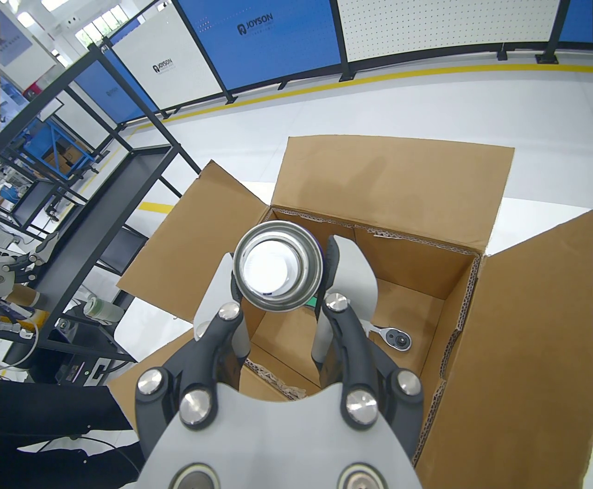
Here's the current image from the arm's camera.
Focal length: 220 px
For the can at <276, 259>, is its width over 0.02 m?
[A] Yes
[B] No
A
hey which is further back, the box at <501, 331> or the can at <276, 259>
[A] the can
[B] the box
B
